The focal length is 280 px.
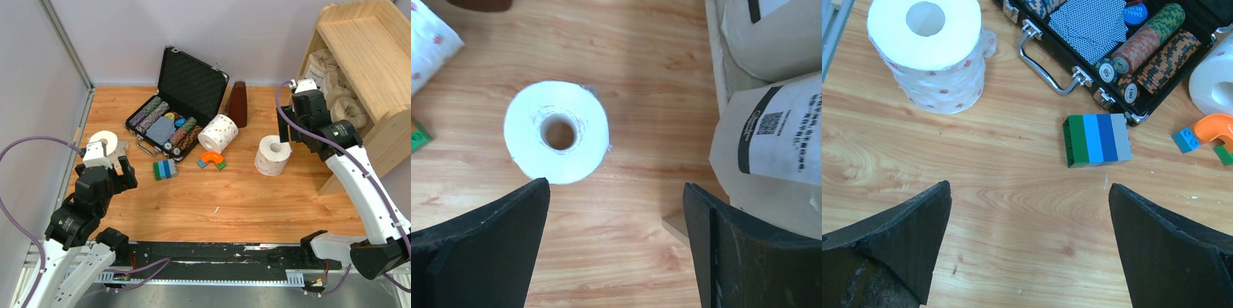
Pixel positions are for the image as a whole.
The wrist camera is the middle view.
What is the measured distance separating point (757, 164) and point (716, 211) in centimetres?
8.0

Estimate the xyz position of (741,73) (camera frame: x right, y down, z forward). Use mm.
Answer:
(98, -63, 209)

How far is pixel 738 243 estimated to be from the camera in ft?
0.241

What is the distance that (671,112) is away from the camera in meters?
0.435

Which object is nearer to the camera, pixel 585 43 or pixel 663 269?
pixel 585 43

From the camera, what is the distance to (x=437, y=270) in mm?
65

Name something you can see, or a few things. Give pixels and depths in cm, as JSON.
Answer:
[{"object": "upright roll", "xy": [557, 131], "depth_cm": 31.7}]

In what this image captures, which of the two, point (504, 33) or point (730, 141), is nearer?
point (730, 141)

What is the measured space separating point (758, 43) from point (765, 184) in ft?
0.305

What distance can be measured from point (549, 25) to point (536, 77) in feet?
0.264

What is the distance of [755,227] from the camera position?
0.080 m

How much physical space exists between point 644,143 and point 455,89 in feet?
0.904

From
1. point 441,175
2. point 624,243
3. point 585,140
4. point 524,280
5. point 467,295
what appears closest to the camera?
point 467,295

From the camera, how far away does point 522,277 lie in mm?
115

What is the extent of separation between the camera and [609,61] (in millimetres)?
415

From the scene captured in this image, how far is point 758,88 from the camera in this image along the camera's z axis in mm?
206

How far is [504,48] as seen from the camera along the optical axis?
1.274ft

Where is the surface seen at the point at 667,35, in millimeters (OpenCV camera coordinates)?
(82, -189, 431)
